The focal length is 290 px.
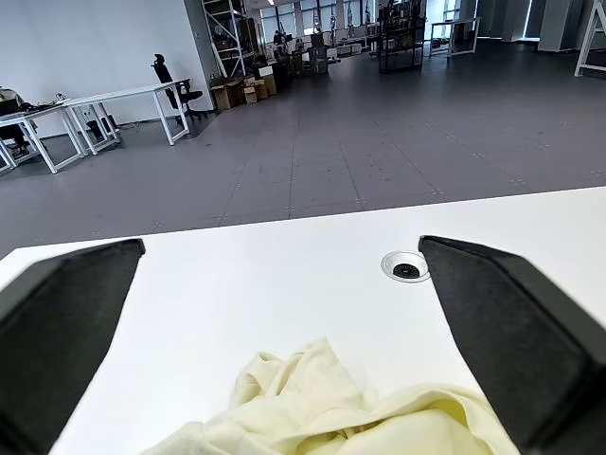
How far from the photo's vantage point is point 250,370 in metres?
0.301

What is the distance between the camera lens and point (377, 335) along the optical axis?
313 millimetres

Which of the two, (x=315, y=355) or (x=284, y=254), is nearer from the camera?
(x=315, y=355)

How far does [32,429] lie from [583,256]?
0.499m

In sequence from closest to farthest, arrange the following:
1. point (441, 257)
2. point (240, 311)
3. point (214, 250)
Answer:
point (441, 257) → point (240, 311) → point (214, 250)

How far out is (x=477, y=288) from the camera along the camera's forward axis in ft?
0.233

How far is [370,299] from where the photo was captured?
354 millimetres

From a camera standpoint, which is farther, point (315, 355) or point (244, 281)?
point (244, 281)

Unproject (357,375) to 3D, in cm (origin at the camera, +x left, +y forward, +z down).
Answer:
(-5.3, 27.9, 13.1)

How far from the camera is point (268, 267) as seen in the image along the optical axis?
16.97 inches

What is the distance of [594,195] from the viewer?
0.442 m

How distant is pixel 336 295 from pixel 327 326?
0.158 ft

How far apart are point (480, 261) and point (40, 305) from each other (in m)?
0.097

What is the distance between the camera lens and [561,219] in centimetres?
41.0

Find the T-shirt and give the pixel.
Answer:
(349, 417)

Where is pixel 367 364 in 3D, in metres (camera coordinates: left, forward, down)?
(-0.065, 0.287, 0.123)

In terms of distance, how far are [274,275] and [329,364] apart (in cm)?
16.0

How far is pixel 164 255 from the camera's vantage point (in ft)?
1.637
